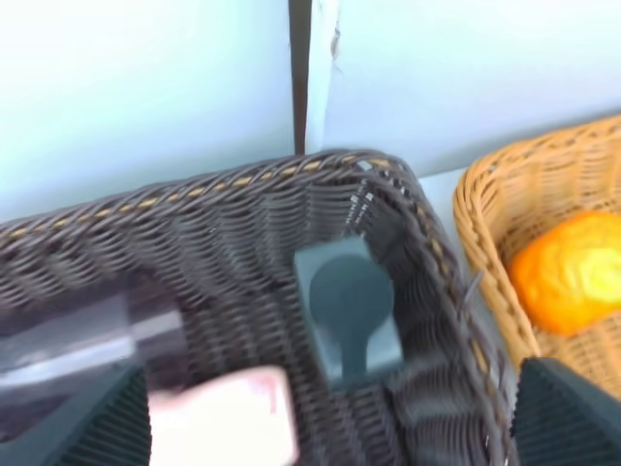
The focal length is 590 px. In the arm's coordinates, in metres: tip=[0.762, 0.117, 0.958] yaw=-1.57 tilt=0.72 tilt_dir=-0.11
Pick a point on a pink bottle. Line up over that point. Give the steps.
Pink bottle: pixel (229, 416)
Spot straight below the gripper: (288, 408)
Offset right in the image ≈ -0.029 m
Offset up in the image ≈ -0.003 m
Image right, in the arm's axes = (cos(yaw), sin(yaw)) = (cos(-1.57), sin(-1.57)) = (0.001, -1.000)
Image up, in the arm's axes = (-sin(yaw), cos(yaw)) = (1.000, 0.001)
Move = offset right · image right + offset up · image up = -0.029 · (0.001, -1.000) + (-0.003) · (1.000, 0.001) = (-0.003, 0.029) m
Goal = tip + move = (0.762, 0.117) + (-0.003, 0.029) = (0.759, 0.146) m
Length of the move = √((-0.003)² + 0.029²) = 0.029 m
Lined up before moving (within 0.02 m)? 0.029 ≥ 0.02, so no
